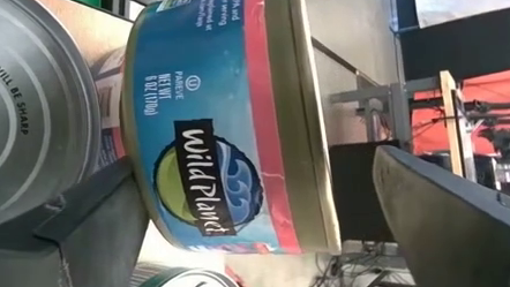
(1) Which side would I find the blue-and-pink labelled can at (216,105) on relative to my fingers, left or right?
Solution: The blue-and-pink labelled can at (216,105) is positioned to the gripper's left.
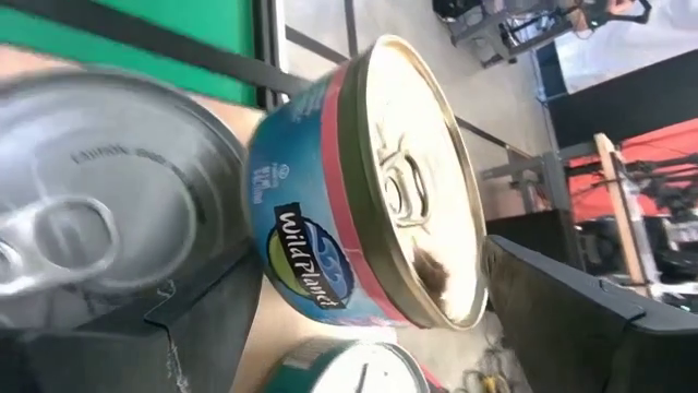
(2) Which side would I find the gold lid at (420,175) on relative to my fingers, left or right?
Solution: The gold lid at (420,175) is positioned to the gripper's right.
